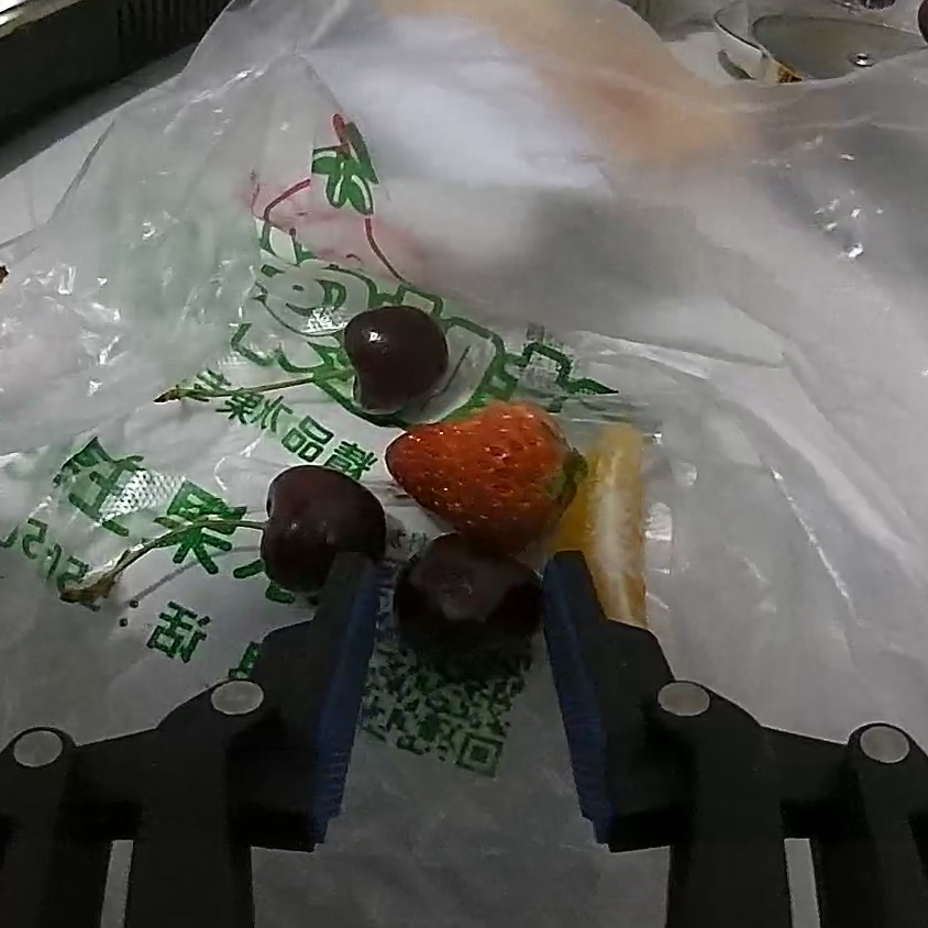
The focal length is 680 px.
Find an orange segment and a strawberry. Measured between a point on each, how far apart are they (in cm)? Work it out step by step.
Orange segment: at (606, 521), depth ≈ 12.7 cm
Strawberry: at (485, 477), depth ≈ 13.5 cm
Offset in the image plane ≈ 2.4 cm
Depth offset = 13.5 − 12.7 = 0.8 cm
Distance = √(offset in the image plane² + depth offset²) = √(2.4² + 0.8²) = 2.5 cm
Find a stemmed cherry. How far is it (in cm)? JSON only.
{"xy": [320, 527], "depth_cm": 13.4}
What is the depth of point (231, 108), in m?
0.150
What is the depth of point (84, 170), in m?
0.168
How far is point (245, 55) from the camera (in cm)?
14.7
